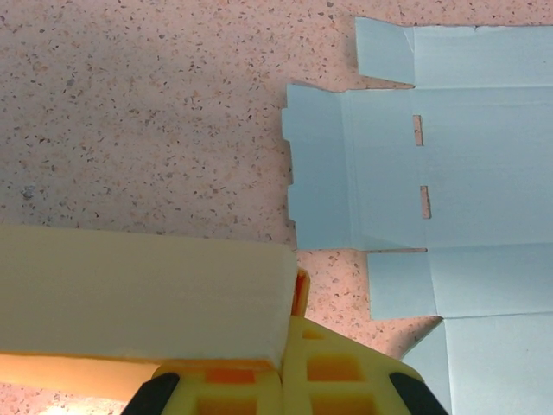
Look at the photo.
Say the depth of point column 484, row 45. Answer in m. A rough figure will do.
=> 0.22 m
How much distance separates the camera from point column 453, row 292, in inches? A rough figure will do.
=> 8 in
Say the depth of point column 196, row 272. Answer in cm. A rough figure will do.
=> 8 cm
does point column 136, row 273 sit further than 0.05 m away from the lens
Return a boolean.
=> True
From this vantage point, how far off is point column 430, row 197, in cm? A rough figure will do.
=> 20 cm
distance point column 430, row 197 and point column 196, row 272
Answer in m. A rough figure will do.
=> 0.17 m
